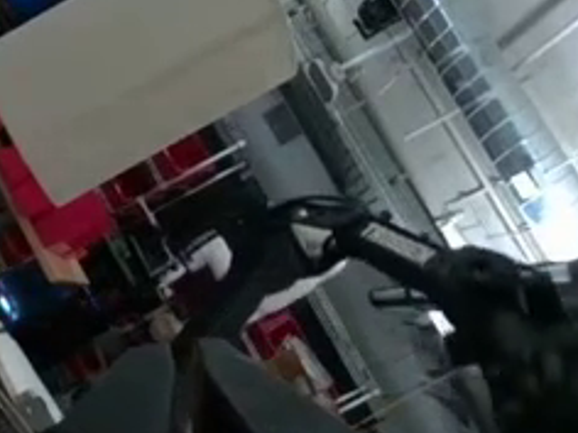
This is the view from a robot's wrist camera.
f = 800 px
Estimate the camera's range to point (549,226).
It's roughly 4.33 m from the lens.
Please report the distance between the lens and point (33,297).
Its depth is about 3.23 m.
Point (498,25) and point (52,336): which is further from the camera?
Point (498,25), by depth.
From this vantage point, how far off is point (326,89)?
5.10 m or so.
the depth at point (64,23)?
It's roughly 0.67 m from the lens.
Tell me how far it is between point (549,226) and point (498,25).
They're about 1.04 m apart.
